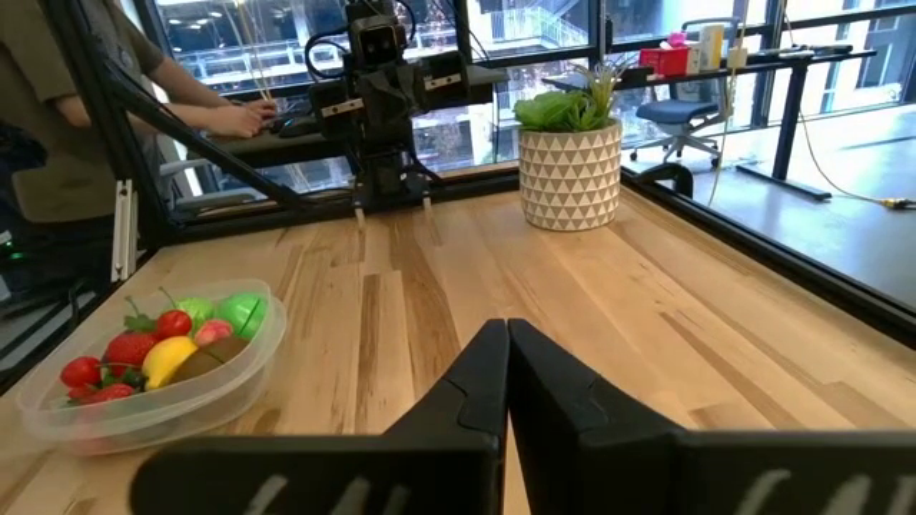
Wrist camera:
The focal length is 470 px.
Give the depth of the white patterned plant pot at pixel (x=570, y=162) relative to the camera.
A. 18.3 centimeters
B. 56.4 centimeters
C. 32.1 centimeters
B
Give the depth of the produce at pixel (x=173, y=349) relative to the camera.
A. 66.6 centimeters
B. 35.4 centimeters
B
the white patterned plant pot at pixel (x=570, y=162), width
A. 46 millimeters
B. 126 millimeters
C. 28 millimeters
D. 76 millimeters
B
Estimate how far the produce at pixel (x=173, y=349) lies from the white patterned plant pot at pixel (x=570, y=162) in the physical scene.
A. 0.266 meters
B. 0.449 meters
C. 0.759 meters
B
